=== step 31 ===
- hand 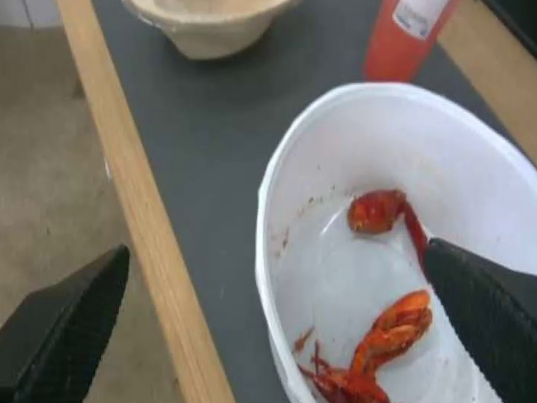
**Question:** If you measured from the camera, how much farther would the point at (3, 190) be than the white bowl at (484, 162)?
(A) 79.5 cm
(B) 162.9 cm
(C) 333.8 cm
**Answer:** A

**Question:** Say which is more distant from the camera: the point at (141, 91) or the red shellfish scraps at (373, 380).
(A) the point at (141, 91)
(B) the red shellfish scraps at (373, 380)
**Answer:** A

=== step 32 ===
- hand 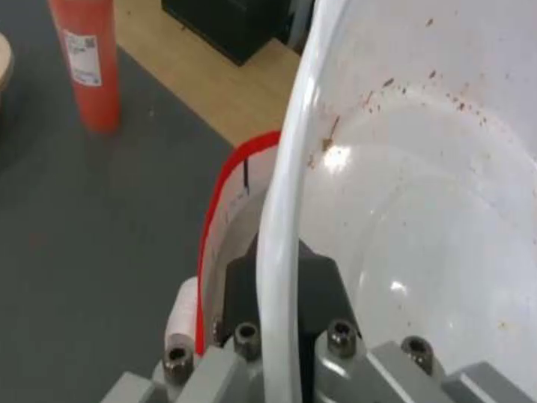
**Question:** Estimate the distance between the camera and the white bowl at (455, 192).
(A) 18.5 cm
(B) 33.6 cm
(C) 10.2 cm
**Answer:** A

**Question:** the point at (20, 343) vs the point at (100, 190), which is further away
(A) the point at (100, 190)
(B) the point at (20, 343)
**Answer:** A

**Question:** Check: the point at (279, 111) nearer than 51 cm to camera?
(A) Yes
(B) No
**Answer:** B

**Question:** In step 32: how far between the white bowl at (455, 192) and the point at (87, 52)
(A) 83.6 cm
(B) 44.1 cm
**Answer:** B

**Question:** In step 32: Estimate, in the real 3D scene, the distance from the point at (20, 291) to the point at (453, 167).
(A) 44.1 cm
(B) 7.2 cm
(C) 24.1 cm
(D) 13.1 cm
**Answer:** A

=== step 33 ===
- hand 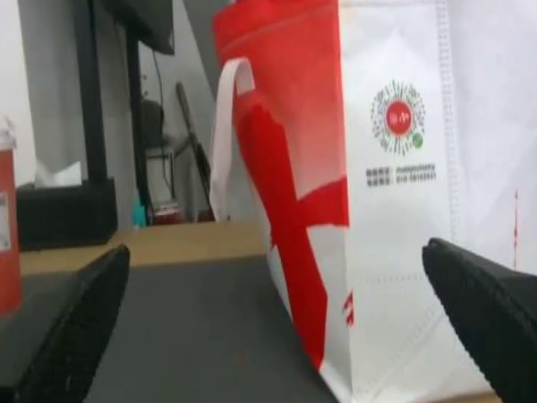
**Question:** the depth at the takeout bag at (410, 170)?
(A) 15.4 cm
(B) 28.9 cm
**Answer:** B

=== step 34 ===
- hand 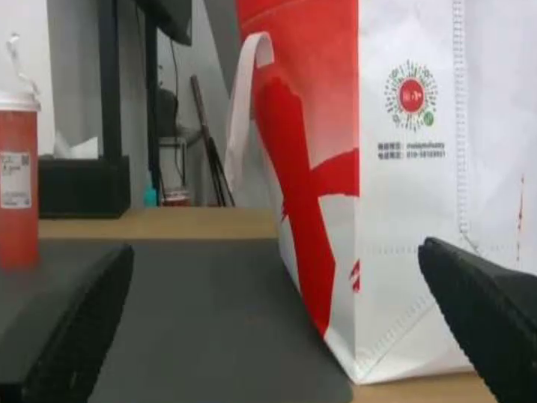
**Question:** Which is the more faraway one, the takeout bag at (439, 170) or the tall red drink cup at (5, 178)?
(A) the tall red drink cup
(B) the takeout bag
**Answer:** A

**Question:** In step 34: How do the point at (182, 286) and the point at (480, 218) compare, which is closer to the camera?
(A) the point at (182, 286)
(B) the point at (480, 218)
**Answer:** B

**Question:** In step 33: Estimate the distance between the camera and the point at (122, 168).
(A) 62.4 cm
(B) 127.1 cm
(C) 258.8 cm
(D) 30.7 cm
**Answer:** B

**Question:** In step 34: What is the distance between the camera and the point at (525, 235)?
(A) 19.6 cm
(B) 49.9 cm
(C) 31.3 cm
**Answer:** C

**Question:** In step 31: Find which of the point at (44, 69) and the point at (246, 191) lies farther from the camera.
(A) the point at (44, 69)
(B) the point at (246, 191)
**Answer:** A

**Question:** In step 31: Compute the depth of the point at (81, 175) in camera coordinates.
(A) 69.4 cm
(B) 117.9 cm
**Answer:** B

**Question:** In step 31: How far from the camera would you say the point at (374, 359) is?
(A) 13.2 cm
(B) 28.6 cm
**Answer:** B

